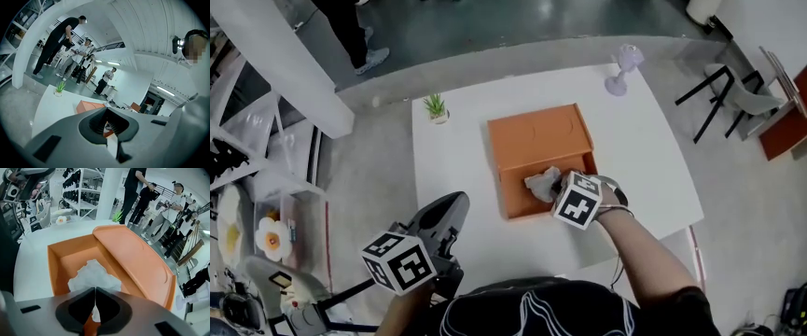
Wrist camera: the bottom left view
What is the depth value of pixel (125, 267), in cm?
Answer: Approx. 11.3 cm.
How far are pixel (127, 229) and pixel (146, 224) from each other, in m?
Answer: Approx. 2.771 m.
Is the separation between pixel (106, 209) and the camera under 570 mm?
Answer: No.
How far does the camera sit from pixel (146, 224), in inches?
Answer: Approx. 88.1 in.
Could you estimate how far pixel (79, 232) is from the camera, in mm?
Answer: Approx. 258 mm.
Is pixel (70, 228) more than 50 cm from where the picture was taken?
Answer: No.
